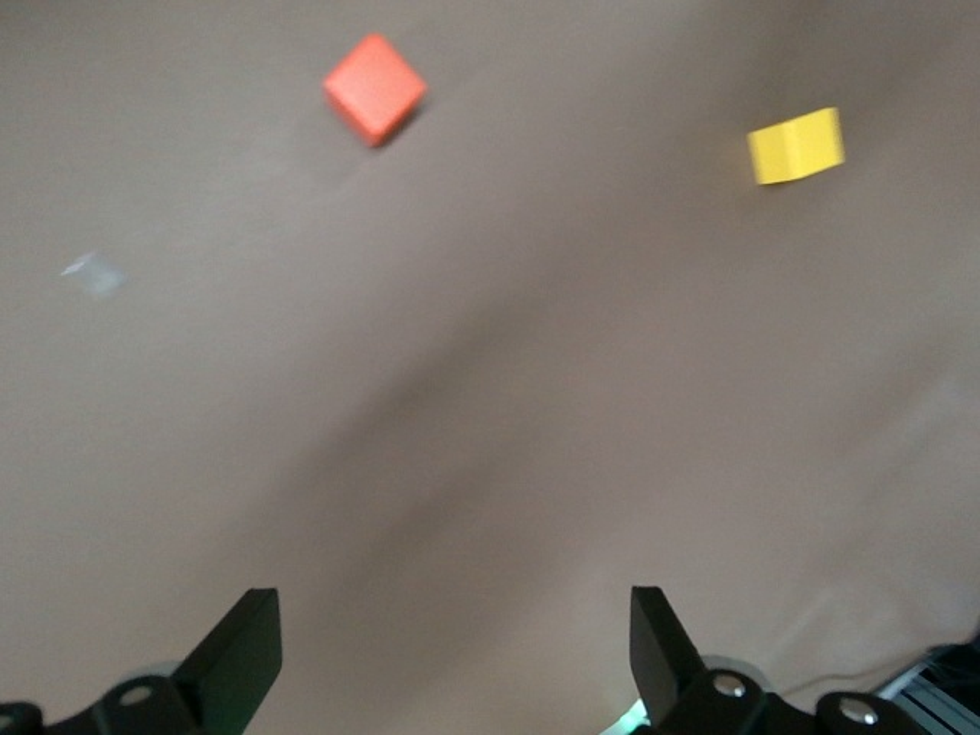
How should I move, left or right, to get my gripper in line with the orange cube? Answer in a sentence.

It's left for the orange cube.

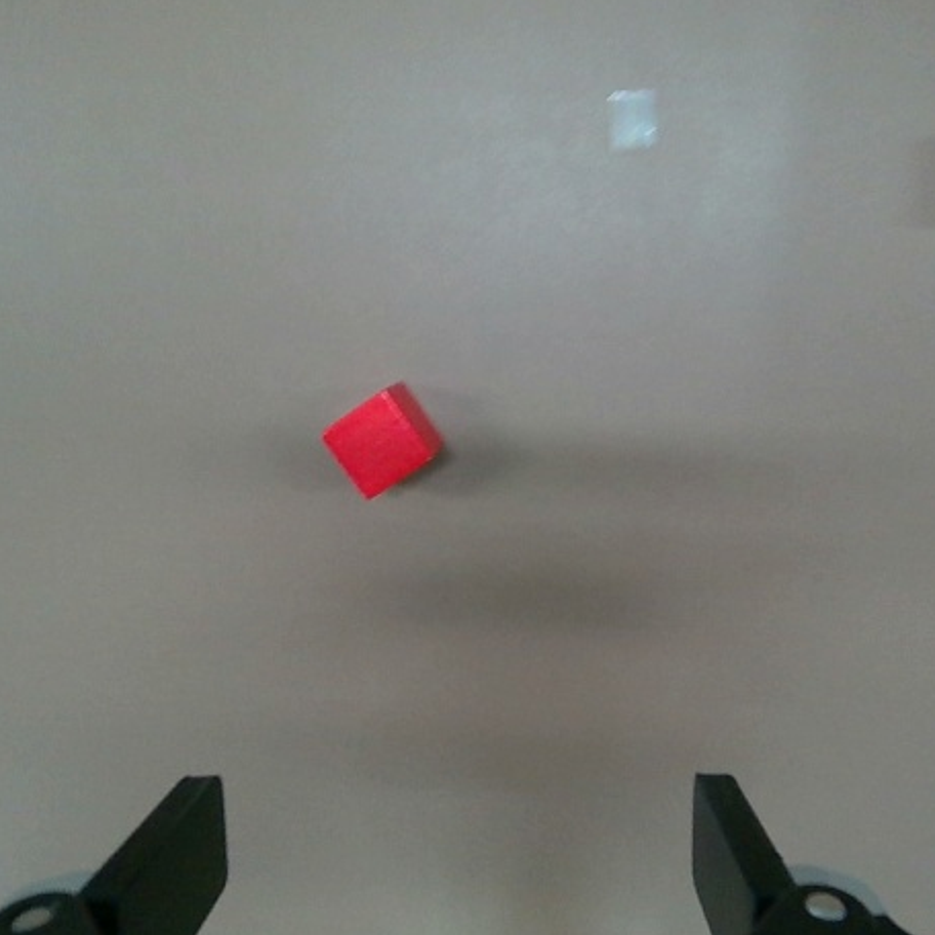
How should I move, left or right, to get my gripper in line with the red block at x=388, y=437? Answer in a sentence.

It's left for the red block at x=388, y=437.

